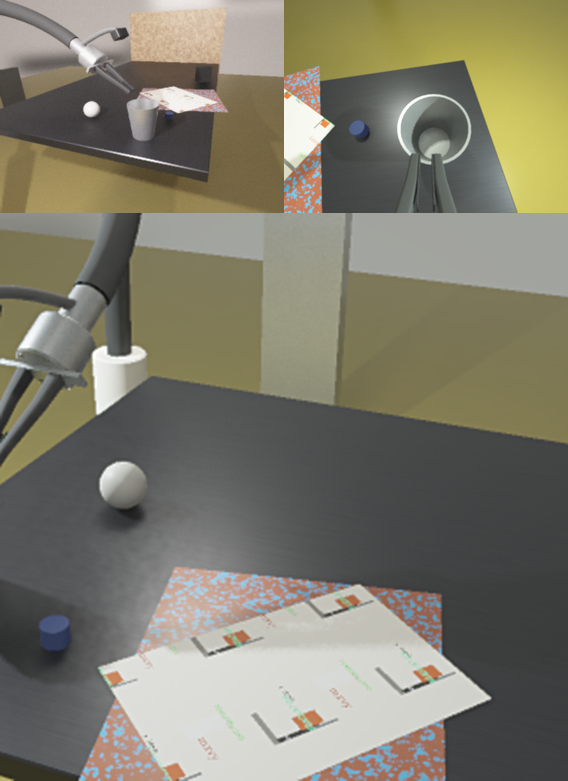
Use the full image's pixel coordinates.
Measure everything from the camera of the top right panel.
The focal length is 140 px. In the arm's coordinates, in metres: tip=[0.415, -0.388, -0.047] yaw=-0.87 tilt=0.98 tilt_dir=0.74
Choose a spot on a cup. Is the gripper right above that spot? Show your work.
Cup: pixel (434, 128)
Where the gripper would land if it went straight down: (427, 160)
Gap right in the image ≈ 0.010 m
Gap up in the image ≈ 0.068 m
Image right, in the arm's axes = (cos(yaw), sin(yaw)) = (cos(-0.87), sin(-0.87)) = (0.645, -0.764)
Image up, in the arm's axes = (-sin(yaw), cos(yaw)) = (0.764, 0.645)
Move = gap right × image right + gap up × image up = 0.010 × (0.645, -0.764) + 0.068 × (0.764, 0.645) = (0.058, 0.036) m
Target = tip + move = (0.415, -0.388) + (0.058, 0.036) = (0.473, -0.352) m
Distance to move = √(0.058² + 0.036²) = 0.068 m
Lined up (within 0.02 m)? 0.068 ≥ 0.02, so no
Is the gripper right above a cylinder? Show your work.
Cylinder: pixel (359, 129)
Where the gripper would land if it went straight down: (427, 160)
Gap right in the image ≈ -0.129 m
Gap up in the image ≈ 0.061 m
Image right, in the arm's axes = (cos(yaw), sin(yaw)) = (cos(-0.87), sin(-0.87)) = (0.645, -0.764)
Image up, in the arm's axes = (-sin(yaw), cos(yaw)) = (0.764, 0.645)
Move = gap right × image right + gap up × image up = -0.129 × (0.645, -0.764) + 0.061 × (0.764, 0.645) = (-0.037, 0.138) m
Target = tip + move = (0.415, -0.388) + (-0.037, 0.138) = (0.378, -0.250) m
Distance to move = √((-0.037)² + 0.138²) = 0.143 m
Lined up (within 0.02 m)? 0.143 ≥ 0.02, so no
